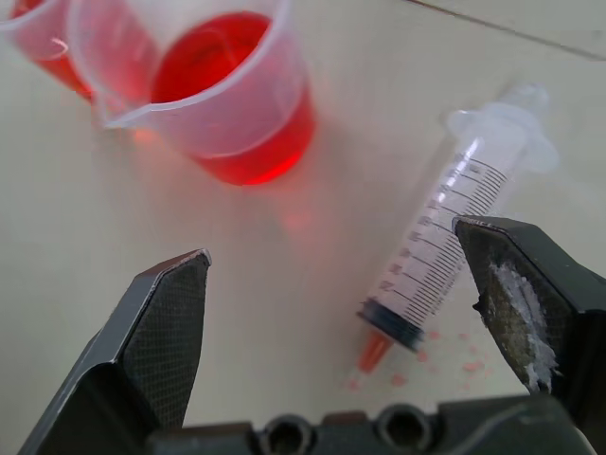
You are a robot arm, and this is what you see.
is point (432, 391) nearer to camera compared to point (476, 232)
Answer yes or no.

no

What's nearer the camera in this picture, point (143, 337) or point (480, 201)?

point (143, 337)

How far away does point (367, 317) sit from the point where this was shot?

0.184 m

